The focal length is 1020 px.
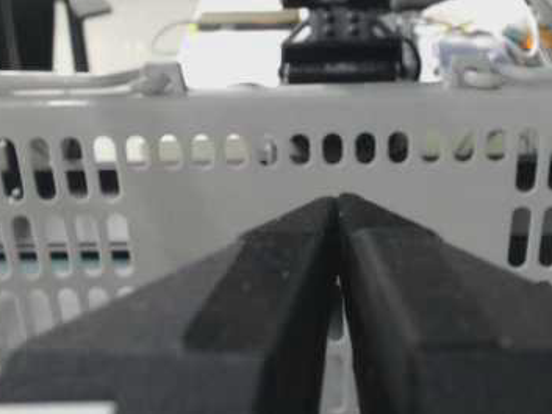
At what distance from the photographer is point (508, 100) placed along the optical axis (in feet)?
1.233

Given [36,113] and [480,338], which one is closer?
[480,338]

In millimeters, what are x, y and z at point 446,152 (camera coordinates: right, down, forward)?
(65, -21, 384)

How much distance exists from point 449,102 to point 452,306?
0.288m

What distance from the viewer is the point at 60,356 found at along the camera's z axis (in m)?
0.086

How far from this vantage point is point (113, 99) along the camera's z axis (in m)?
0.382

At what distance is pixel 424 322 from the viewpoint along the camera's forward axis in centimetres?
9.4

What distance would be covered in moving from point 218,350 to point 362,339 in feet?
0.150

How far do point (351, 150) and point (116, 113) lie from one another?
3.51 inches

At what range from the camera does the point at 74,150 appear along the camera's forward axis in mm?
379

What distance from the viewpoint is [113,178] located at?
0.383m

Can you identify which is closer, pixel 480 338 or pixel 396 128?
pixel 480 338

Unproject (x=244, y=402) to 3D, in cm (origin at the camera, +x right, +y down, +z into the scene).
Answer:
(-0.2, 1.6, 8.1)

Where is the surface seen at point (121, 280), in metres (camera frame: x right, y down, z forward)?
(-0.069, 0.033, 0.459)

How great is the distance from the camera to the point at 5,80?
380 millimetres

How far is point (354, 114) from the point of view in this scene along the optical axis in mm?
376

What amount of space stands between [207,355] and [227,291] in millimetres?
19

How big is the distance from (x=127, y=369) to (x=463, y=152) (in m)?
0.306

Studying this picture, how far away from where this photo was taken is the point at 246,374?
0.084m

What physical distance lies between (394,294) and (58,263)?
12.41 inches
